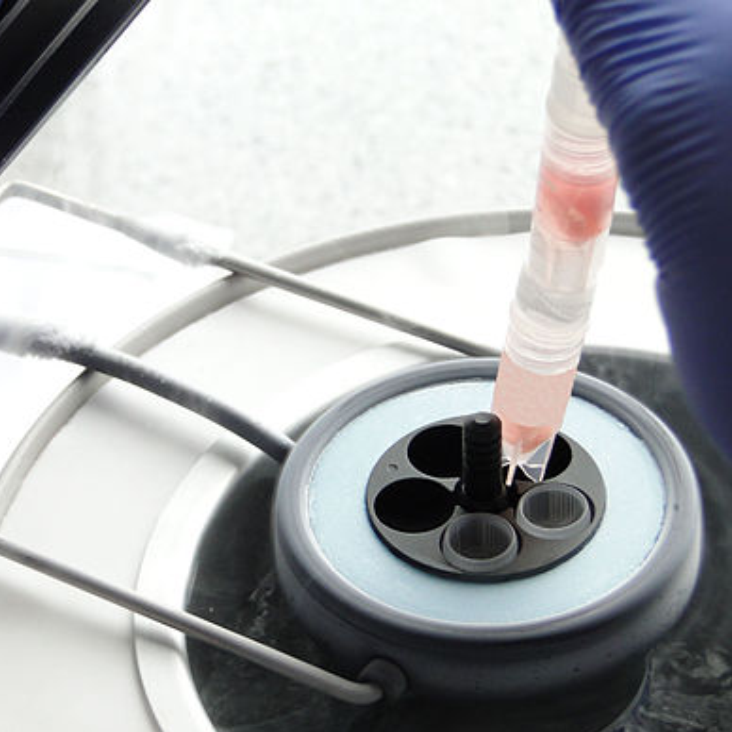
please estimate depth for the sample tube @ 557,272
Answer in inches.
=> 13 in.
